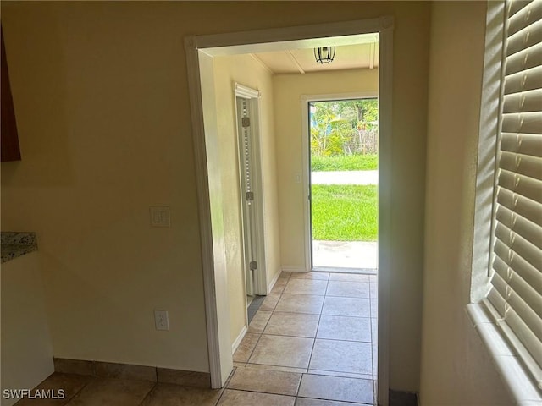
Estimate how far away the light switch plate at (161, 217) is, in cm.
212.7
